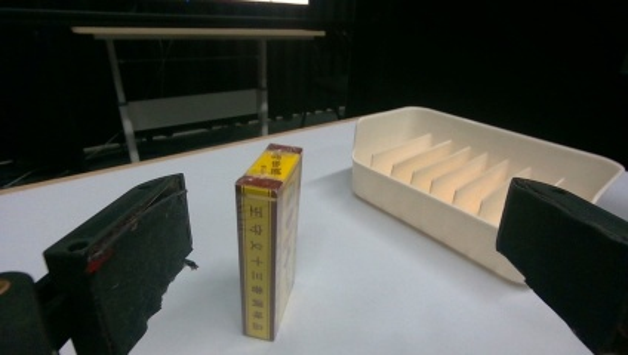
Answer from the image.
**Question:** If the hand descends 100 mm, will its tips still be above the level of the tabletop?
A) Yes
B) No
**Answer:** A

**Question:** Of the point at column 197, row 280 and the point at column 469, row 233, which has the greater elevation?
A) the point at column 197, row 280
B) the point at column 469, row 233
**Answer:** B

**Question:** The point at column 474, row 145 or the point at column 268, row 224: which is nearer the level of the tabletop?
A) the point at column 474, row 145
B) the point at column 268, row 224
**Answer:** A

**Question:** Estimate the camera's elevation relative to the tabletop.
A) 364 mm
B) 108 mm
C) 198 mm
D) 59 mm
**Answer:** C

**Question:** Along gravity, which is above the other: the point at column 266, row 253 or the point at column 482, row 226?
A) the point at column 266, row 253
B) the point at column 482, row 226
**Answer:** A

